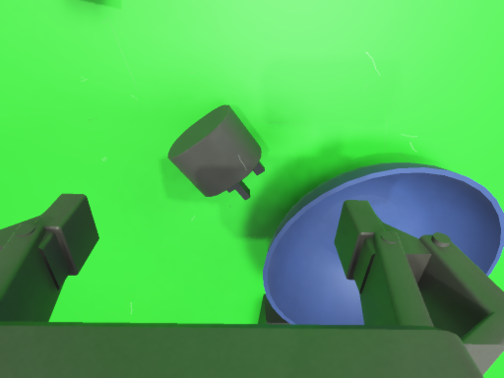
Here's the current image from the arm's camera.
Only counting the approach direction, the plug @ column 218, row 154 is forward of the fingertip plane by 6 centimetres.
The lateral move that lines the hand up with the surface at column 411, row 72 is 11 centimetres to the right.
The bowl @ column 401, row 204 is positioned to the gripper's right.
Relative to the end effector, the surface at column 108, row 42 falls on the left.
